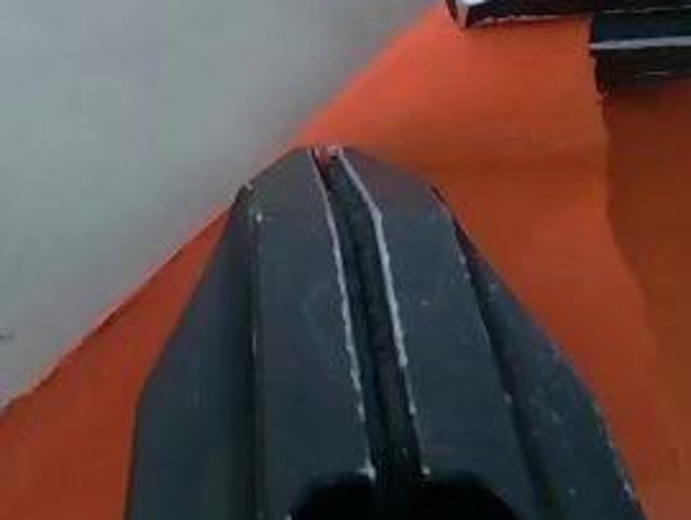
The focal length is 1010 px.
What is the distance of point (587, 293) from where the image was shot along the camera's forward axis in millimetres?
108

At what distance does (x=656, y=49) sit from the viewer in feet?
0.359

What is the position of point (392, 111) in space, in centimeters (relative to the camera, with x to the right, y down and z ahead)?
(0.5, -1.6, 11.2)

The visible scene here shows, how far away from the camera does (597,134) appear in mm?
112

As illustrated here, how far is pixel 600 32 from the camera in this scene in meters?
0.111

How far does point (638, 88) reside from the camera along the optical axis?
13.0 cm

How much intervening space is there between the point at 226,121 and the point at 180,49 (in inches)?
0.49

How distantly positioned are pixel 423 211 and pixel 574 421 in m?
0.019

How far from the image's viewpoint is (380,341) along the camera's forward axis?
2.66 inches

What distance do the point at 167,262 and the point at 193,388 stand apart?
44 mm

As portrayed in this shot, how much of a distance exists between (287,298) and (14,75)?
0.224 ft

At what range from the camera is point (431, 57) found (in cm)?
11.3

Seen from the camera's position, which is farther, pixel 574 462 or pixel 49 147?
pixel 49 147

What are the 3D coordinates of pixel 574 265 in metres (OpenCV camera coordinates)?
(0.024, 0.000, 0.108)

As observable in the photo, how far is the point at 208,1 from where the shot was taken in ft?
0.433

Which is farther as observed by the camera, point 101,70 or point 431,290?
point 101,70

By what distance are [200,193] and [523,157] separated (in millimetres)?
37

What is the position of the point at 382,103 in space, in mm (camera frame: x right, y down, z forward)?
(4, -17, 112)

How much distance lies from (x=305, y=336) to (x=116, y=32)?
74 millimetres

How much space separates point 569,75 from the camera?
4.37 inches

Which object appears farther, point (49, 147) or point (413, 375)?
point (49, 147)
